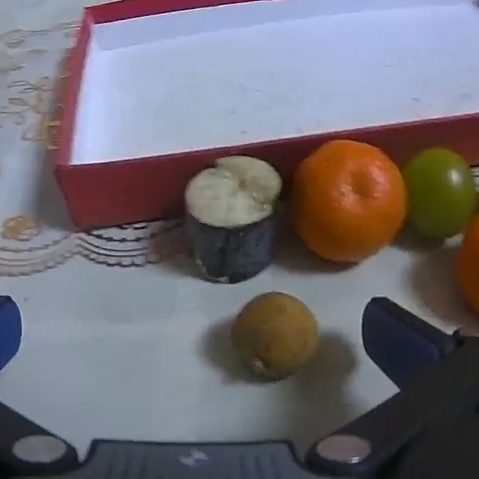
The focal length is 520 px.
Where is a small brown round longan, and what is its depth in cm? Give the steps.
Location: (276, 336)
Edge pixels: (245, 357), (310, 310)
Apparent span = √((310 - 245)² + (357 - 310)²) = 80 px
Real span ≈ 2.4 cm
Depth = focal length · real span / apparent span = 520 · 2.4 / 80 = 15.6 cm
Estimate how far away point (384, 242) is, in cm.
17.6
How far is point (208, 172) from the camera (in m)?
0.194
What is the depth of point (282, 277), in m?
0.188
